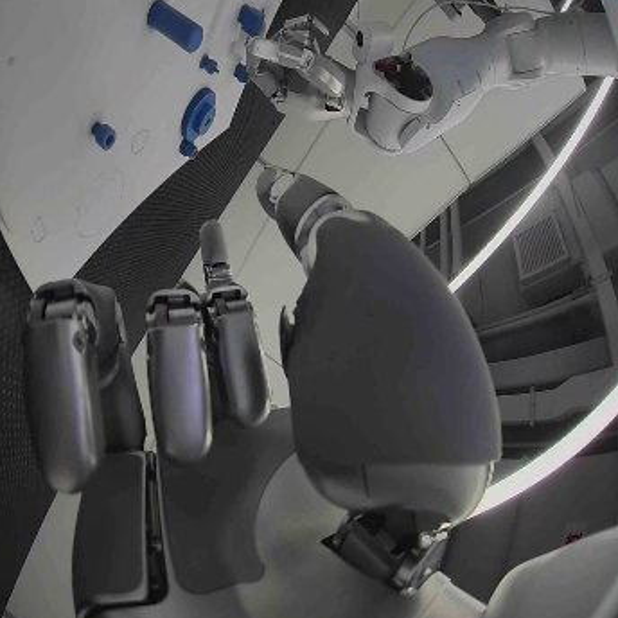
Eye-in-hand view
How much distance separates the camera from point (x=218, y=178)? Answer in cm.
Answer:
59.8 cm
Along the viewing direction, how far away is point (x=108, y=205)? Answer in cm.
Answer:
18.0 cm
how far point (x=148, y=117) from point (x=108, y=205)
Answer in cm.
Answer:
8.3 cm
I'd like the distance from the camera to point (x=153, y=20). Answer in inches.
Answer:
3.4 in
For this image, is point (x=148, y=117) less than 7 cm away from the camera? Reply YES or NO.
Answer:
NO
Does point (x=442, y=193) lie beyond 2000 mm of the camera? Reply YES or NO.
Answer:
NO
